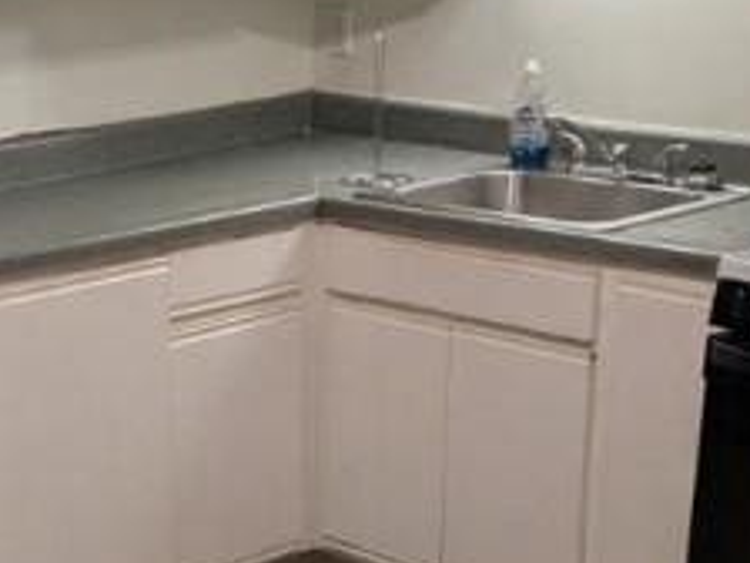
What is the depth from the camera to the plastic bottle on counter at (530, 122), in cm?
411.3
